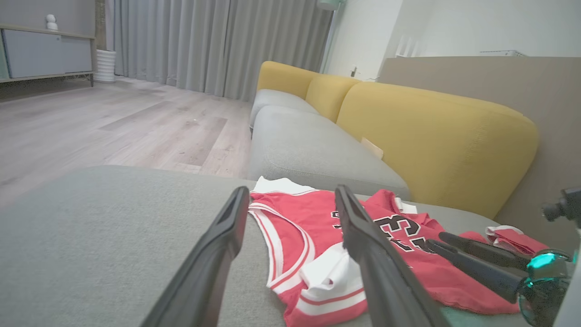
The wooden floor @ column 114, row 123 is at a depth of 151.4 cm.
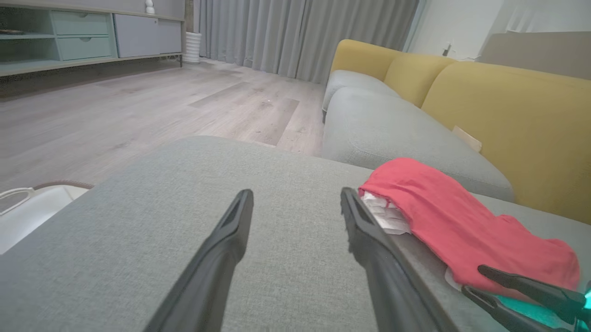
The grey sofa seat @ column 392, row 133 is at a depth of 73.7 cm.
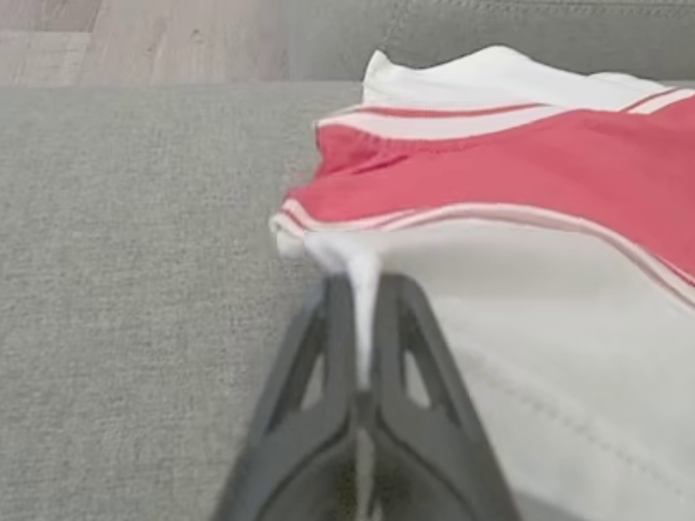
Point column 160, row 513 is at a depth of 18.7 cm.
